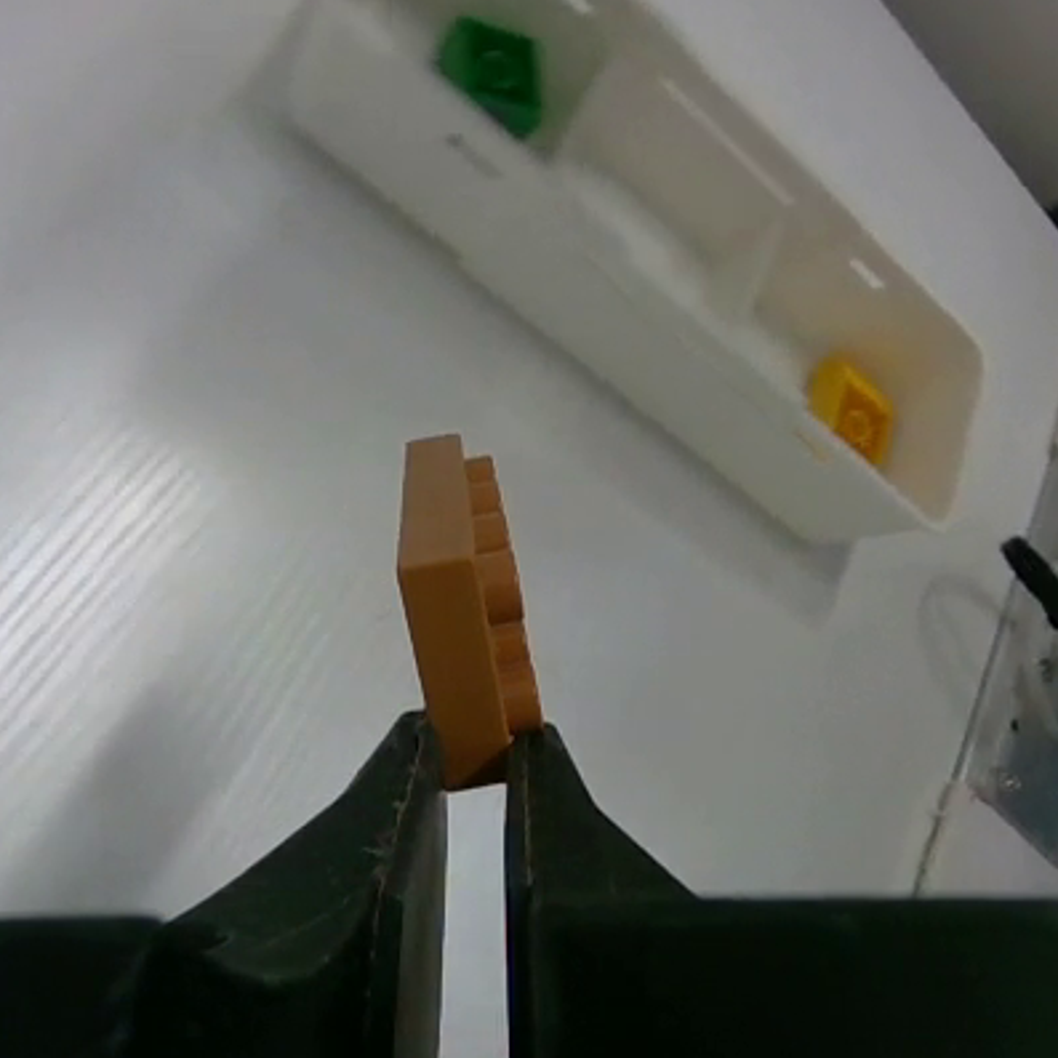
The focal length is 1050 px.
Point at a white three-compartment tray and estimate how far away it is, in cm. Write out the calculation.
Location: (707, 233)
Opposite edges: (558, 342), (750, 117)
Span in pixels = √((750 - 558)² + (342 - 117)²) = 296 px
Physical span ≈ 10.7 cm
Depth = focal length × physical span / span in pixels = 1050 × 10.7 / 296 = 38.0 cm
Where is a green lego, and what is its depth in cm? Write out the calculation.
Location: (494, 65)
Opposite edges: (452, 27), (543, 104)
Span in pixels = √((543 - 452)² + (104 - 27)²) = 119 px
Physical span ≈ 3.9 cm
Depth = focal length × physical span / span in pixels = 1050 × 3.9 / 119 = 34.4 cm
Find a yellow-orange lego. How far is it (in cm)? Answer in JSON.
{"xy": [457, 571], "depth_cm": 12.4}
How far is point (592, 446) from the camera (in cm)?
38.0
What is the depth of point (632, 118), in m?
0.382
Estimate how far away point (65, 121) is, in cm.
29.8
